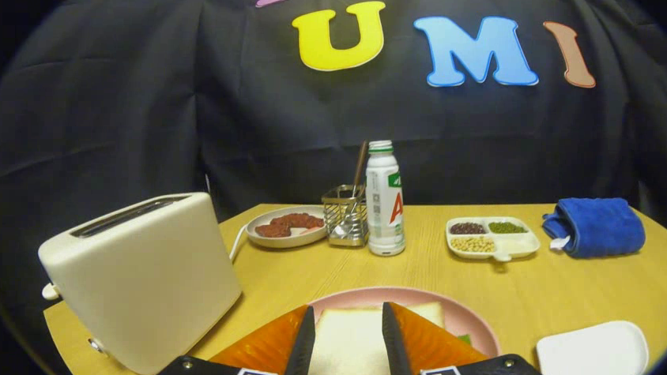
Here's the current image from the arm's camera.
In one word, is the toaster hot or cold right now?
Unknown
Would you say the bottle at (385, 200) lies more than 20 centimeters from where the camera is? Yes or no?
Yes
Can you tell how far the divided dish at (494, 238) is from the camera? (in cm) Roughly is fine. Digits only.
36
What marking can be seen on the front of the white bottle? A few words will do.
A large red letter A
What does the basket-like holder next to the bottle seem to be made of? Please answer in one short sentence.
It seems to be made of metal wire.
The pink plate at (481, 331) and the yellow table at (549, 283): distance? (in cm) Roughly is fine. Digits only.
17
